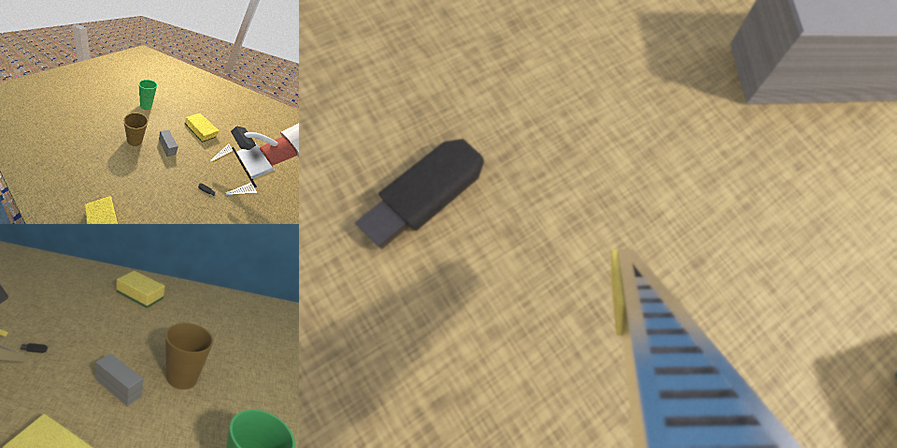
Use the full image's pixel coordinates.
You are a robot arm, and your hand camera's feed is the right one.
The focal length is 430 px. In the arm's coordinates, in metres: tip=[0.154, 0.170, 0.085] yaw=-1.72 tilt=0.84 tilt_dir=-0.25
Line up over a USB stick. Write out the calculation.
USB stick: at (422, 191)
Where the gripper would land if it went straight down: (462, 289)
Error right in the image ≈ -0.015 m
Error up in the image ≈ 0.033 m
Image right, in the arm's axes = (cos(yaw), sin(yaw)) = (cos(-1.72), sin(-1.72)) = (-0.149, -0.989)
Image up, in the arm's axes = (-sin(yaw), cos(yaw)) = (0.989, -0.149)
Move = error right × image right + error up × image up = -0.015 × (-0.149, -0.989) + 0.033 × (0.989, -0.149) = (0.035, 0.010) m
Target = tip + move = (0.154, 0.170) + (0.035, 0.010) = (0.189, 0.180) m
Distance to move = √(0.035² + 0.010²) = 0.036 m
Lined up before moving (within 0.02 m)? 0.036 ≥ 0.02, so no
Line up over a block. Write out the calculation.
Block: at (818, 51)
Where the gripper would land if it went straight down: (462, 289)
Error right in the image ≈ 0.128 m
Error up in the image ≈ 0.087 m
Image right, in the arm's axes = (cos(yaw), sin(yaw)) = (cos(-1.72), sin(-1.72)) = (-0.149, -0.989)
Image up, in the arm's axes = (-sin(yaw), cos(yaw)) = (0.989, -0.149)
Move = error right × image right + error up × image up = 0.128 × (-0.149, -0.989) + 0.087 × (0.989, -0.149) = (0.067, -0.140) m
Target = tip + move = (0.154, 0.170) + (0.067, -0.140) = (0.221, 0.030) m
Distance to move = √(0.067² + (-0.140)²) = 0.155 m
Lined up before moving (within 0.02 m)? 0.155 ≥ 0.02, so no
